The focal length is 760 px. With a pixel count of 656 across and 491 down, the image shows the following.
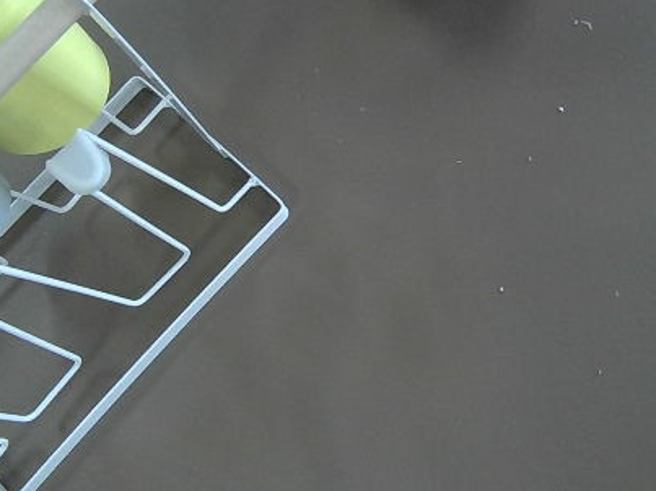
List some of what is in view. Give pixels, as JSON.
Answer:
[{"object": "wire rack", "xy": [38, 296]}]

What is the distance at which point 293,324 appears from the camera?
42.7cm

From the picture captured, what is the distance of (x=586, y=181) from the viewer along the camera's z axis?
1.375 feet

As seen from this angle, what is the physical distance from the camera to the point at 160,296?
1.453 ft

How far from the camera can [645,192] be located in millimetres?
412

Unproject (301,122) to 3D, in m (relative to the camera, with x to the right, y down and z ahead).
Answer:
(-0.016, -0.074, 0.455)

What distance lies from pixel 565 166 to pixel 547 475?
0.168 m

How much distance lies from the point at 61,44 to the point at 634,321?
31.8 cm

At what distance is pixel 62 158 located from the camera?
11.64 inches

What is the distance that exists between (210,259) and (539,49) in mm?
228

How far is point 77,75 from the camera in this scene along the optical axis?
0.368 m

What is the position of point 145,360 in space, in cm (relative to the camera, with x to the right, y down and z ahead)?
(-10.4, 6.6, 43.5)

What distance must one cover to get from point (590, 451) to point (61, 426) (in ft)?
0.955

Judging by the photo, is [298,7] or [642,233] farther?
[298,7]

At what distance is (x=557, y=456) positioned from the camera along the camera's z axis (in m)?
0.388

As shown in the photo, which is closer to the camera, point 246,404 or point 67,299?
point 246,404

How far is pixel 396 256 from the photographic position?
427 millimetres

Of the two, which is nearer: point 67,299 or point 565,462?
point 565,462
